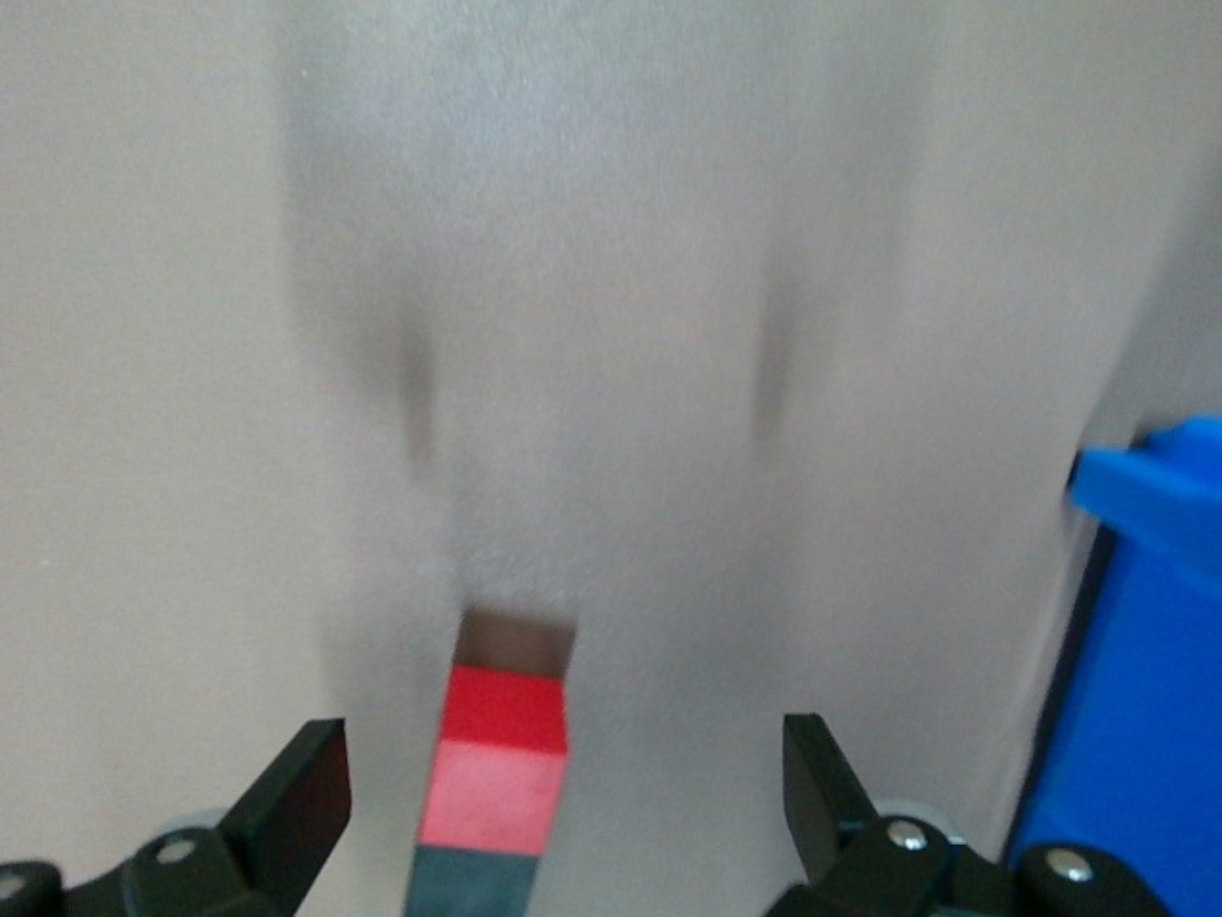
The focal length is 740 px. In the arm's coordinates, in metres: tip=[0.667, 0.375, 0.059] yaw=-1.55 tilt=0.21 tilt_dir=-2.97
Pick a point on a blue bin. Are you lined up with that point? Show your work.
Blue bin: pixel (1131, 774)
Spot straight below the gripper: (570, 593)
Gap right in the picture ≈ 0.159 m
Gap up in the picture ≈ -0.043 m
Picture right, in the arm's axes = (cos(yaw), sin(yaw)) = (cos(-1.55), sin(-1.55)) = (0.021, -1.000)
Picture up, in the arm's axes = (-sin(yaw), cos(yaw)) = (1.000, 0.021)
Move = gap right * picture right + gap up * picture up = 0.159 * (0.021, -1.000) + (-0.043) * (1.000, 0.021) = (-0.040, -0.160) m
New position = tip + move = (0.667, 0.375) + (-0.040, -0.160) = (0.627, 0.215) m
Distance to move = sqrt((-0.040)^2 + (-0.160)^2) = 0.165 m
Lined up (within 0.02 m)? 0.165 >= 0.02, so no
